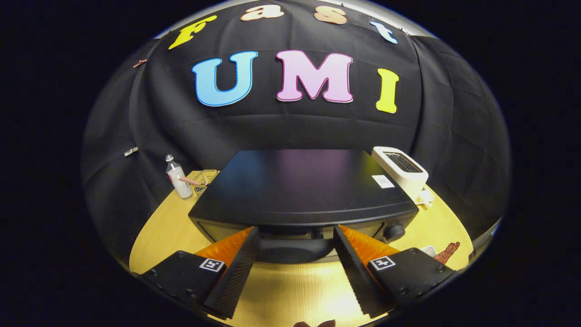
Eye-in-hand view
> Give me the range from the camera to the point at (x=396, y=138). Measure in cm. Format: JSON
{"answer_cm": 78.3}
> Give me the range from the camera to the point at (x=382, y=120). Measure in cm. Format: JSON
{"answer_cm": 71.1}
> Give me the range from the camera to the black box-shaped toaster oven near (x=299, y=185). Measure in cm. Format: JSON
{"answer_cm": 22.5}
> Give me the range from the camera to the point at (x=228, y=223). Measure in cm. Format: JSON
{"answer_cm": 15.8}
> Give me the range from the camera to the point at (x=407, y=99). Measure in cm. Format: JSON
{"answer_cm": 64.2}
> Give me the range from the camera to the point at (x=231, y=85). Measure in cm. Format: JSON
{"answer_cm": 52.5}
